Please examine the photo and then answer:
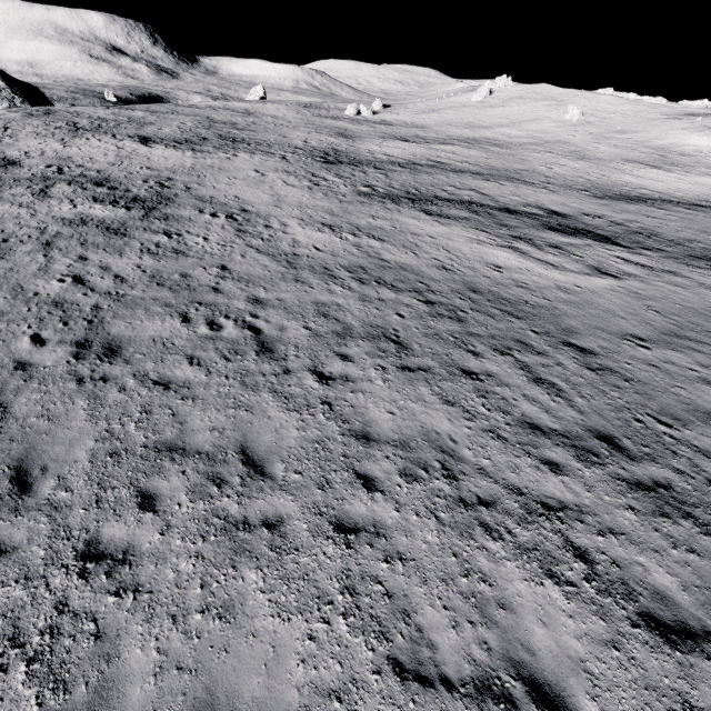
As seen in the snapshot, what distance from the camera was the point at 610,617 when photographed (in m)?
5.58

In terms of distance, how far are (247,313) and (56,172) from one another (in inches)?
921

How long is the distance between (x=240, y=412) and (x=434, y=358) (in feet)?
18.8

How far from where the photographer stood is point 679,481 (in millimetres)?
7789

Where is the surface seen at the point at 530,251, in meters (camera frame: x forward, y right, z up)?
(19.22, 9.46, 5.62)

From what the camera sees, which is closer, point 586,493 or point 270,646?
point 270,646

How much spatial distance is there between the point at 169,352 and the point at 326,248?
31.6 ft

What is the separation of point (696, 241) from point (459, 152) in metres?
32.6

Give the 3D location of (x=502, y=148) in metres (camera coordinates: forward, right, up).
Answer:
(52.44, 21.71, 30.56)

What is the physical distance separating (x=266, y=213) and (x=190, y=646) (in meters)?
20.2

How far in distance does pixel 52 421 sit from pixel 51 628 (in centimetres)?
431

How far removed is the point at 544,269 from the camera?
17.3 meters

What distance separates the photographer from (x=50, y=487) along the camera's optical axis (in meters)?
6.50

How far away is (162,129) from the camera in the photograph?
44.9m

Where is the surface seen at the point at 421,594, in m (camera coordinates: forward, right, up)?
(5.61, 1.04, -3.77)

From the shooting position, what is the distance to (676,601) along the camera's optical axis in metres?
5.84

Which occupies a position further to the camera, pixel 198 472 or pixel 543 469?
pixel 543 469

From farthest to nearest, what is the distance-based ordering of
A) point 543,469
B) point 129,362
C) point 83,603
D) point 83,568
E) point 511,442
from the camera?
point 129,362 > point 511,442 > point 543,469 > point 83,568 > point 83,603

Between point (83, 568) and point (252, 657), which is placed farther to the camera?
point (83, 568)

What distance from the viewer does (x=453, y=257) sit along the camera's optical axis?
17.6 m

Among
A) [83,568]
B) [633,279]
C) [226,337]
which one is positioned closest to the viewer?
[83,568]

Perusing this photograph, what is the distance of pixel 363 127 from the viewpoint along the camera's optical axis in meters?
65.0

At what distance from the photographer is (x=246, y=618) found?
5.18 meters
